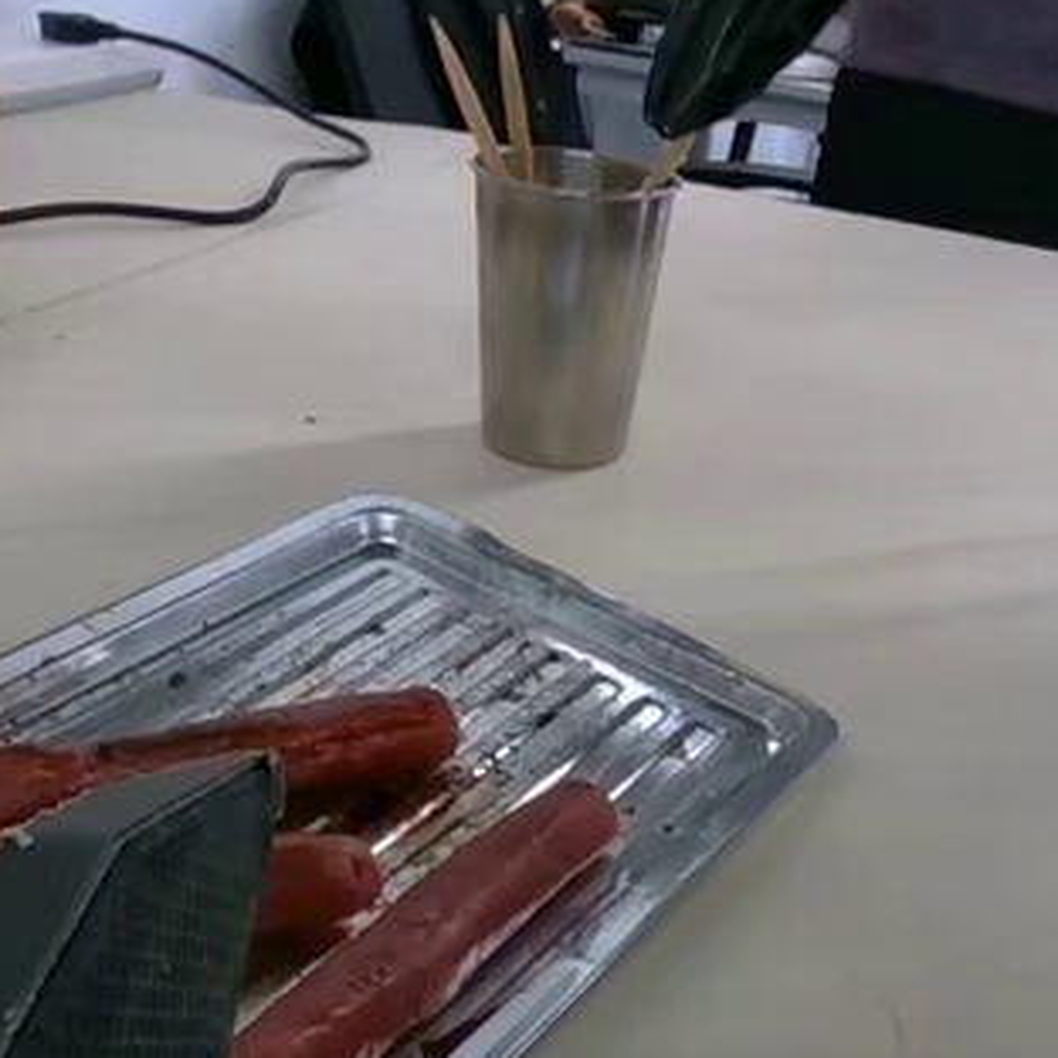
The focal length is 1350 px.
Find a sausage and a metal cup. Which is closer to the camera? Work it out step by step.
Sausage: pixel (320, 1039), depth ≈ 19.2 cm
Metal cup: pixel (567, 242), depth ≈ 39.1 cm
Compare the depths: 19.2 < 39.1
Closer: sausage
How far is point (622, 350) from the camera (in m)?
0.415
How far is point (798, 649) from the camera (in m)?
0.331
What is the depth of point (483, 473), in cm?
40.7
